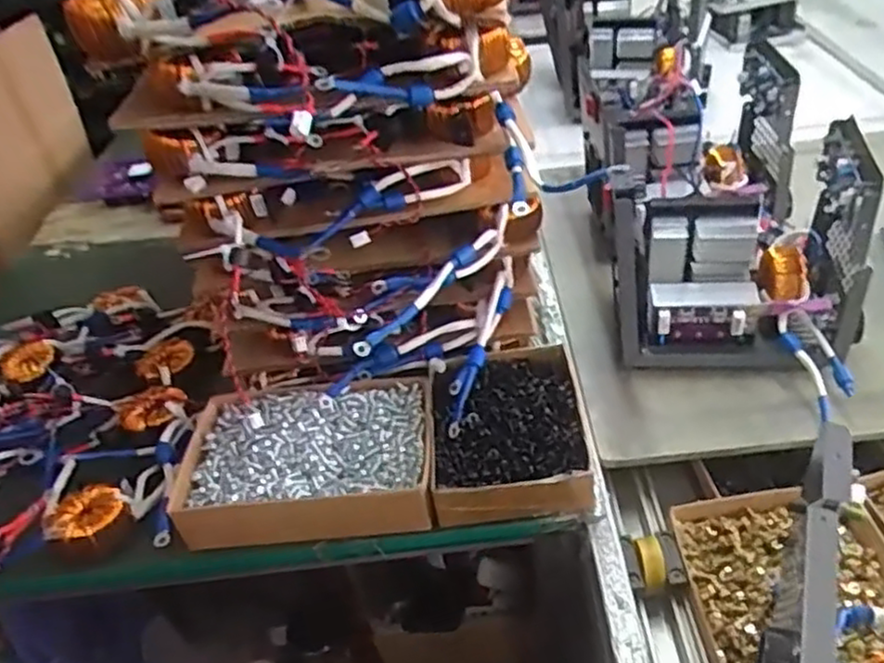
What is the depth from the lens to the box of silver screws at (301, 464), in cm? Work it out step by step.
Edge pixels: (173, 477), (432, 455)
Actual size across the view ≈ 22.6 cm
Size in pixels = √((432 − 173)² + (477 − 455)²) = 260 px
Focal length ≈ 720 px
Distance = focal length × actual size / size in pixels = 720 × 22.6 / 260 = 62.6 cm
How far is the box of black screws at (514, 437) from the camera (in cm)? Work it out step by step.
Edge pixels: (517, 350), (517, 520)
Actual size across the view ≈ 15.2 cm
Size in pixels = 520 − 350 = 170 px
Distance = focal length × actual size / size in pixels = 720 × 15.2 / 170 = 64.4 cm
